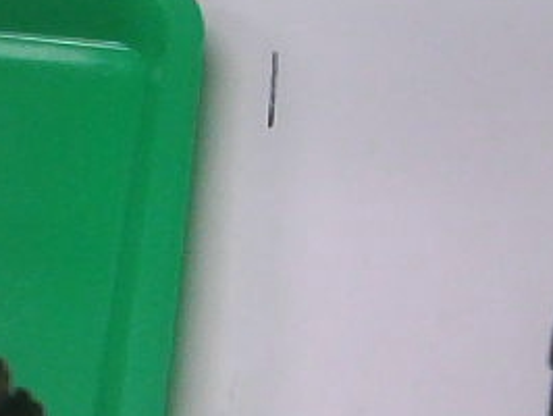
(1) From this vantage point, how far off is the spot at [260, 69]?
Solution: 16.5in
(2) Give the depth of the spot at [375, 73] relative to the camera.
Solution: 16.7in
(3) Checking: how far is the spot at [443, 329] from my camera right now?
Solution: 14.6in
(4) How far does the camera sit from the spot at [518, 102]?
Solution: 16.7in
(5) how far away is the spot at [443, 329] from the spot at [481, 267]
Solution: 1.2in
